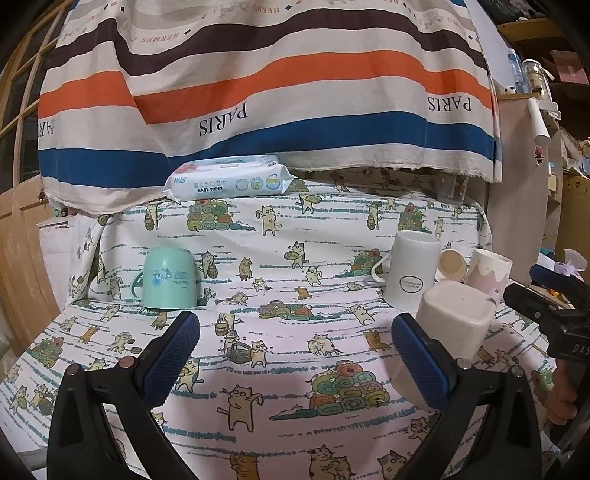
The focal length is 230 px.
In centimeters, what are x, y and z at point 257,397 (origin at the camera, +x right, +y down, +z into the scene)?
(-3.4, 14.3, 17.0)

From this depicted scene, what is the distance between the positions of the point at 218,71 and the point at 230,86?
0.151 feet

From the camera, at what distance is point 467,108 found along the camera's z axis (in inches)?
13.07

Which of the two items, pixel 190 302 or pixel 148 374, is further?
pixel 190 302

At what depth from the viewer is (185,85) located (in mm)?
310

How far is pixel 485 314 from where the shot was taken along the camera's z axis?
11.9 cm

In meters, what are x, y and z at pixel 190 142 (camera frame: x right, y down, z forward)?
(-0.209, -0.196, 0.393)

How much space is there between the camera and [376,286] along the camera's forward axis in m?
0.39

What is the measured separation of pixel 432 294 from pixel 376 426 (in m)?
0.12

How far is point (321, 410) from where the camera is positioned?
0.518 feet

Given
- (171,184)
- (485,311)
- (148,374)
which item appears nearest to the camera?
(148,374)

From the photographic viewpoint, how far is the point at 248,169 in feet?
1.16

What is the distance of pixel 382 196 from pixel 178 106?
1.480 ft

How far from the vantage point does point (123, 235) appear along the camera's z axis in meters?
0.32

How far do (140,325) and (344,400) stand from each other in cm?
27.9

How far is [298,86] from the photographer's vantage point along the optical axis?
366 mm

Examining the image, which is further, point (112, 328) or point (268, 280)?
point (268, 280)

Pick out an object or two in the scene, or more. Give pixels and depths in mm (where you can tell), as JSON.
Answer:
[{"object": "mint green mug", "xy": [169, 278], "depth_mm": 285}, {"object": "beige squarish cup", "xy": [449, 326], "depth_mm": 129}, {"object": "pink-and-white cup", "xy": [490, 276]}, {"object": "tall white mug", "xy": [412, 276], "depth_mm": 299}, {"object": "small white cup", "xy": [453, 265], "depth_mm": 416}, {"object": "hanging striped cloth", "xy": [273, 84], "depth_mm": 366}]
